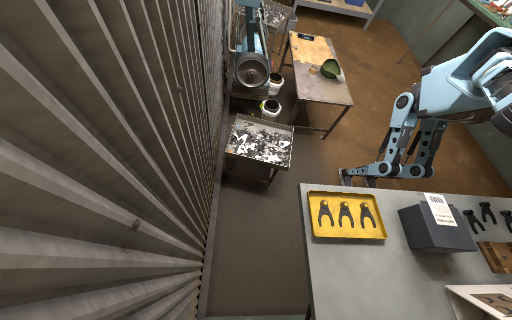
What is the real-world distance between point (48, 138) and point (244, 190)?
4.213ft

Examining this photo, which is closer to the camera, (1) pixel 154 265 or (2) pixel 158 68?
(2) pixel 158 68

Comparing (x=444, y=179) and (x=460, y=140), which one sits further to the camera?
(x=460, y=140)

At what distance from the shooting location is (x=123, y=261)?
0.695 feet

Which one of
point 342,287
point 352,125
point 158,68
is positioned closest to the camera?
point 158,68

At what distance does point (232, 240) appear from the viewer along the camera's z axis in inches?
47.30

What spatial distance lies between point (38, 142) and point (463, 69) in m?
1.10

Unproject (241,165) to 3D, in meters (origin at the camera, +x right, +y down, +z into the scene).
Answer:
(-0.117, 0.044, 1.484)

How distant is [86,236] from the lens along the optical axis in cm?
17.2

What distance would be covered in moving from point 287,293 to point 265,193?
0.63 meters

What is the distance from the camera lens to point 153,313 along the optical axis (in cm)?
33.5

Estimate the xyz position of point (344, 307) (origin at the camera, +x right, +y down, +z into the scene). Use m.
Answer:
(0.200, 0.333, 0.417)

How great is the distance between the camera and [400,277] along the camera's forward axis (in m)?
0.47

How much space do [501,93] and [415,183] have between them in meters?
1.48

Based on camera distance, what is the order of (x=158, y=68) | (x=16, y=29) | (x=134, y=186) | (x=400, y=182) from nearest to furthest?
1. (x=16, y=29)
2. (x=134, y=186)
3. (x=158, y=68)
4. (x=400, y=182)

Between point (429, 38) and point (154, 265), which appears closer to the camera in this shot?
point (154, 265)

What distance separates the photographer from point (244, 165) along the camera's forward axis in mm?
1488

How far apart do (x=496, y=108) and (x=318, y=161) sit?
1177 millimetres

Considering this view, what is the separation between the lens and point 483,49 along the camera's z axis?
24.44 inches

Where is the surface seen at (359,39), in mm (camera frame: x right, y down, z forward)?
(1639, -1909, 2922)

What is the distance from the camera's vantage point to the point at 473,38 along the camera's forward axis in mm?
2211

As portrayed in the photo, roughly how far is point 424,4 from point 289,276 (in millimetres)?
4294

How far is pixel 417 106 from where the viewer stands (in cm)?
99.9
